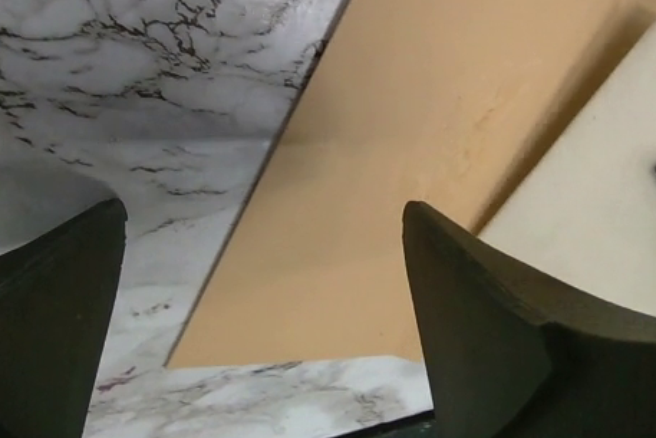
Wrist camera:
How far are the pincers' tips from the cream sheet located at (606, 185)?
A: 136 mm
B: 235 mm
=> A
